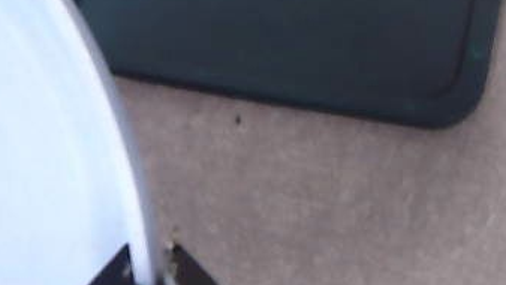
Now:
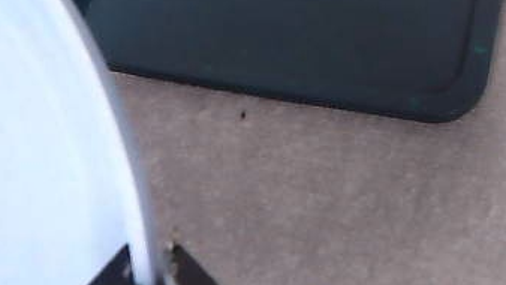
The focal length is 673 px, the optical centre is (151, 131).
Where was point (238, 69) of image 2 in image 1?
[233, 73]
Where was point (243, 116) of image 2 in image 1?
[238, 121]
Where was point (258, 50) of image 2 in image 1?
[253, 53]
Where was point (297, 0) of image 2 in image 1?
[292, 3]
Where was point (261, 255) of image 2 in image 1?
[255, 264]
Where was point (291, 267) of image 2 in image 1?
[286, 276]
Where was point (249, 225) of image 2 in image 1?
[243, 233]
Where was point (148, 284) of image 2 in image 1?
on the gripper
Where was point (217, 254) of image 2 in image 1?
[211, 262]
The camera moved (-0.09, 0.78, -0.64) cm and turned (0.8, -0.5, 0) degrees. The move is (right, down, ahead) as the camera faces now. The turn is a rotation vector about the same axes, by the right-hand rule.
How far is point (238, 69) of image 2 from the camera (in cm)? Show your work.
Match in image 1: (233, 73)
Lens distortion: small
Corrected for the turn = (233, 73) rotated by (-0.8, 0.5, 0) degrees = (239, 82)
Shift in y = 82 - 69 = 13 px
Pixels from centre = 82 - 131 = -49 px
Depth = (focal length · move down - pixels from centre · move ahead) / shift = (673 · 0.78 - (-49) · (-0.64)) / 13 = (524.94 - 31.36) / 13 = 493.58 / 13 = 38.0 cm
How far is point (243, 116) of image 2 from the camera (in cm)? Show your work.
Match in image 1: (238, 121)
Lens distortion: small
Corrected for the turn = (238, 121) rotated by (-0.8, 0.5, 0) degrees = (244, 130)
Shift in y = 130 - 116 = 14 px
Pixels from centre = 130 - 131 = -1 px
Depth = (focal length · move down - pixels from centre · move ahead) / shift = (673 · 0.78 - (-1) · (-0.64)) / 14 = (524.94 - 0.64) / 14 = 524.3 / 14 = 37.4 cm
